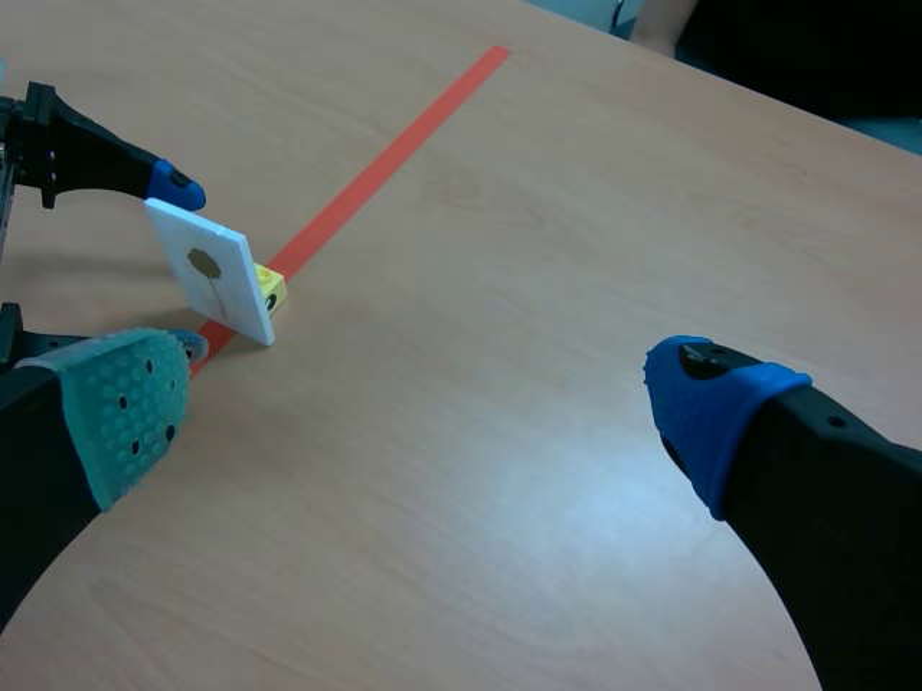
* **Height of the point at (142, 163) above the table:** 3.2 inches
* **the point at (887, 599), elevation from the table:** 9.4 inches
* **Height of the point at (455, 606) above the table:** 0.0 inches
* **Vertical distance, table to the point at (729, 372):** 9.0 inches
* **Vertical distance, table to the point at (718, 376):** 8.9 inches
